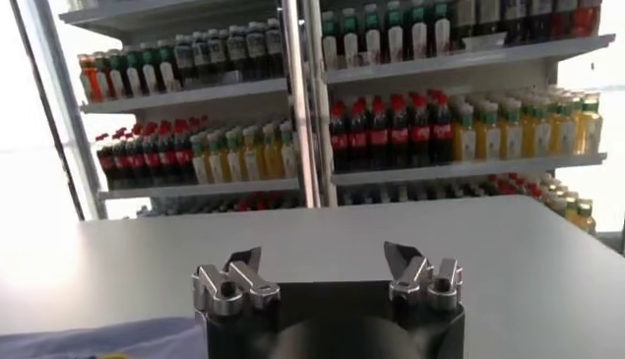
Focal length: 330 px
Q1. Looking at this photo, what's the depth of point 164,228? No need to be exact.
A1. roughly 27 inches

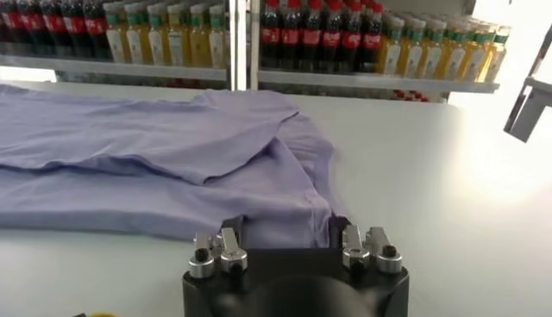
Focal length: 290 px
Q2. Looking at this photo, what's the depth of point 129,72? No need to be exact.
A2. roughly 42 inches

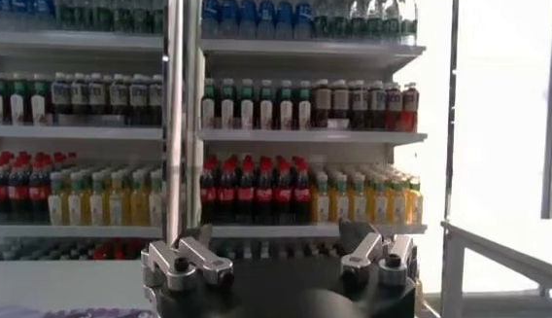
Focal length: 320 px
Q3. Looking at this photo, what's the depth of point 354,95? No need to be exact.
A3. roughly 50 inches

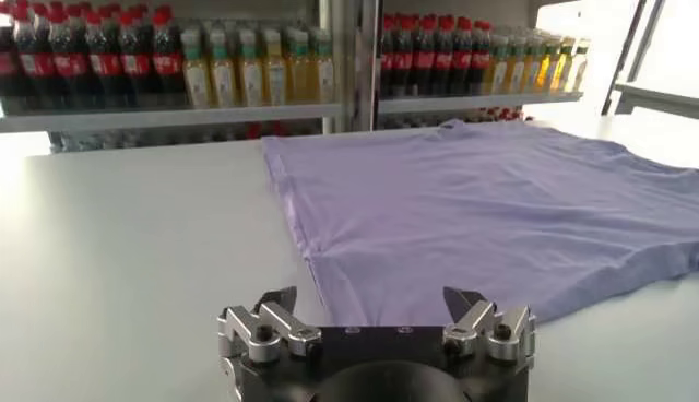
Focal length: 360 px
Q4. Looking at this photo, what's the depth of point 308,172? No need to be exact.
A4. roughly 18 inches

